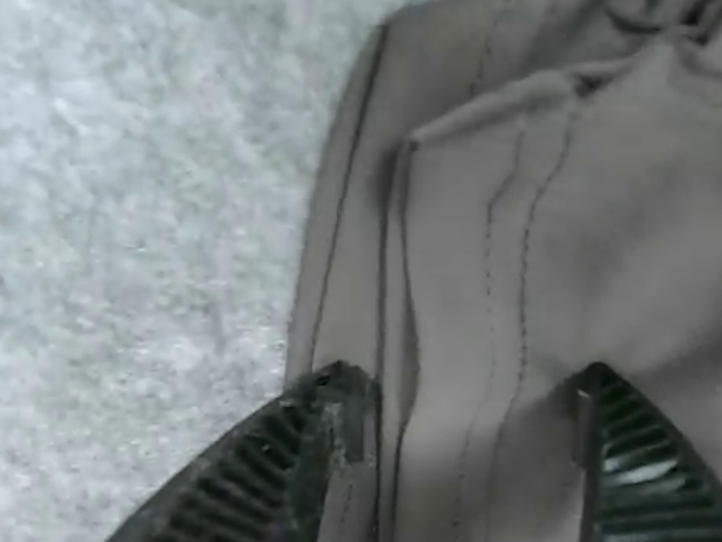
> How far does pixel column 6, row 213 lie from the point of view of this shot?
About 109 mm.
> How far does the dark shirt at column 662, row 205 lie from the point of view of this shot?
About 98 mm.
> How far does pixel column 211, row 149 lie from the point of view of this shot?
About 102 mm.
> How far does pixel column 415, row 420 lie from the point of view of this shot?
About 114 mm.
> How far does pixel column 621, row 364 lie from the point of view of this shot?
About 109 mm.
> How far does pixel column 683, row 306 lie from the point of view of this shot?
About 104 mm.
